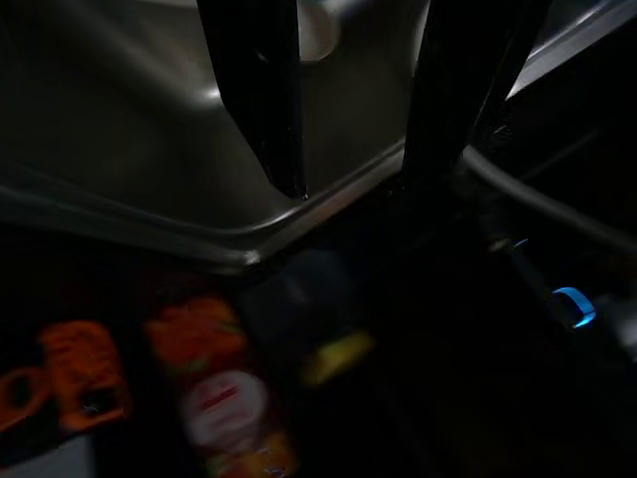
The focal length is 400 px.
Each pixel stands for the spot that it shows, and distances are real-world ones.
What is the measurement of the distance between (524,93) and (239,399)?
422mm

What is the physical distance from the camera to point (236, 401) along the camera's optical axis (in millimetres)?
363

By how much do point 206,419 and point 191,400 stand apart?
0.022 metres

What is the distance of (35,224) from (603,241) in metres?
0.432

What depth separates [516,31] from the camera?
61 mm

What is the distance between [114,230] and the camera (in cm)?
28.3

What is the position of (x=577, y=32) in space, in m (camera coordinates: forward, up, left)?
(0.397, 0.205, -0.258)

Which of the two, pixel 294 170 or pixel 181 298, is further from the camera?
pixel 181 298

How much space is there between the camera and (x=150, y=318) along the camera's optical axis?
379 mm

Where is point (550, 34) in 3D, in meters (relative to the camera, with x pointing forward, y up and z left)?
(0.398, 0.204, -0.231)

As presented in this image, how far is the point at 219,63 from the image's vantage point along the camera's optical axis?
2.83 inches

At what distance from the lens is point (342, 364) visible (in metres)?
0.452

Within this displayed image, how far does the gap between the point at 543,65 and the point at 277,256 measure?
1.134 ft

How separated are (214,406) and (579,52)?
1.646ft

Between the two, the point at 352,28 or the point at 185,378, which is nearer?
the point at 185,378

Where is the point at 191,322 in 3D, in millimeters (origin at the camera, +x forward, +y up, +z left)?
(385, -81, 123)

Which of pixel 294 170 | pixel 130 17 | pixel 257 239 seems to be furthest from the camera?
pixel 257 239

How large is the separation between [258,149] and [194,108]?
1.268ft

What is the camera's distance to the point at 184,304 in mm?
392

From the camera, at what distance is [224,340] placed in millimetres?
386

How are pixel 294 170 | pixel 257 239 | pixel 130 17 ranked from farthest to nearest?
pixel 257 239 > pixel 130 17 > pixel 294 170

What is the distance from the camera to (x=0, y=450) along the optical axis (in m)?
0.249

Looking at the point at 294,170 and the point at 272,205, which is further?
the point at 272,205
